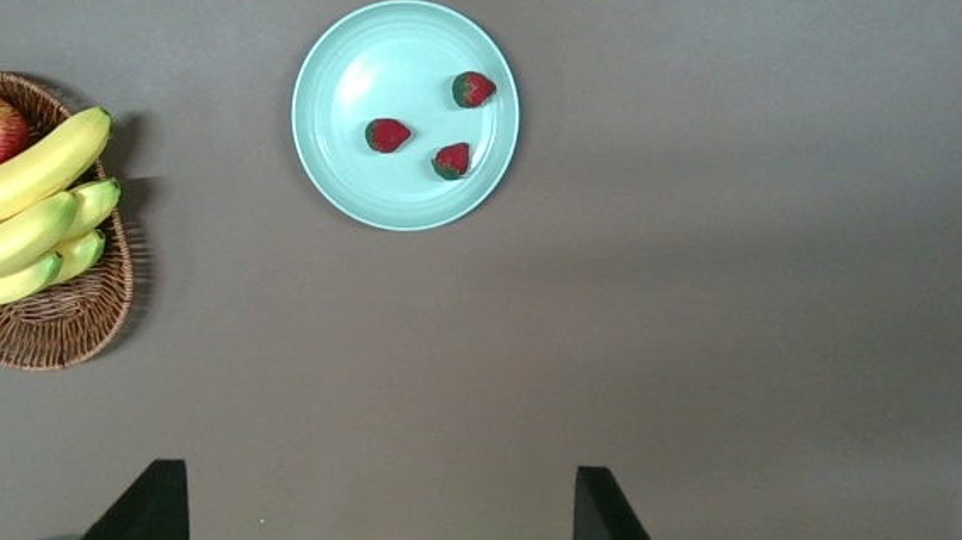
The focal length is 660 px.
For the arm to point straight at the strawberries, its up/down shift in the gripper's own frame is 130mm up.
